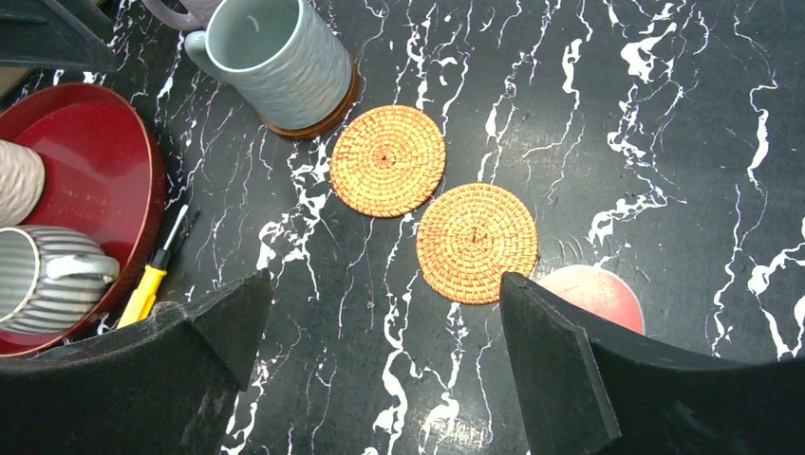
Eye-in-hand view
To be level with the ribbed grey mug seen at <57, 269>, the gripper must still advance 11.7cm.
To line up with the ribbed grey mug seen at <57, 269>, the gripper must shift left.
